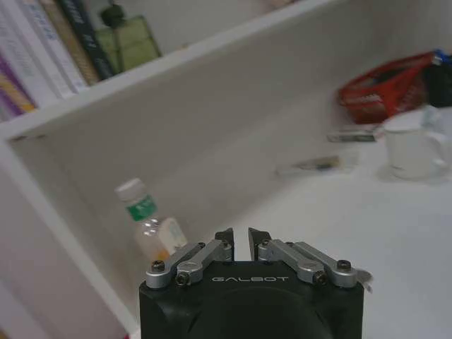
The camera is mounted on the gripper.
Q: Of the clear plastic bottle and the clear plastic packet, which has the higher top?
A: clear plastic bottle
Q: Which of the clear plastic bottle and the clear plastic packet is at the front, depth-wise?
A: clear plastic bottle
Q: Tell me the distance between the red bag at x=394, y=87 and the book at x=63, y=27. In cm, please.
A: 70.6
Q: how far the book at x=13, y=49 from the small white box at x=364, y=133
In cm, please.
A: 71.1
